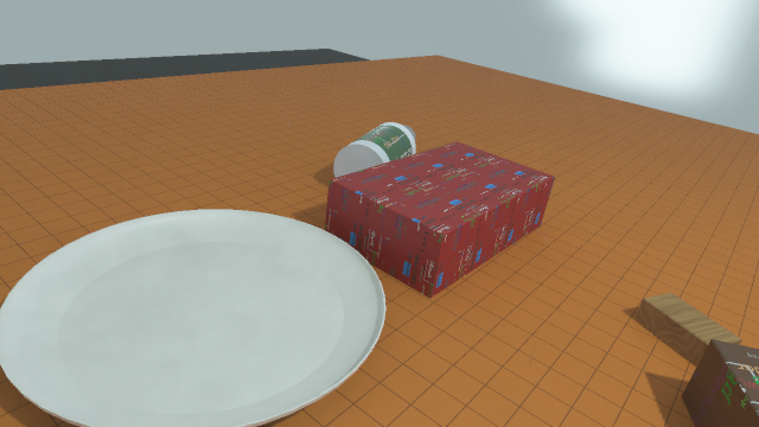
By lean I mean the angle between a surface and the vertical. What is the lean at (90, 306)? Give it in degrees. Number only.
90
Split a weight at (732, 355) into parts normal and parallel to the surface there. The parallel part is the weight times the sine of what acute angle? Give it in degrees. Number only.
1
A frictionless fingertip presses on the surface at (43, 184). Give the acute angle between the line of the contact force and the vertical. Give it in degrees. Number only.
0
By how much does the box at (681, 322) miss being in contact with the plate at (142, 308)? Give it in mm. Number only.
193
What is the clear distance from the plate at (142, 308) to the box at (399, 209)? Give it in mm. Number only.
18
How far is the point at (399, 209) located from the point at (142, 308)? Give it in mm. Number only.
182
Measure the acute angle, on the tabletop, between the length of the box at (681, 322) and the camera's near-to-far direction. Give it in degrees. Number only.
28
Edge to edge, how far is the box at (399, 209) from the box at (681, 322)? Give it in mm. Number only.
116
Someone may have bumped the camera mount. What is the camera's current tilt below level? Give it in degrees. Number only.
26
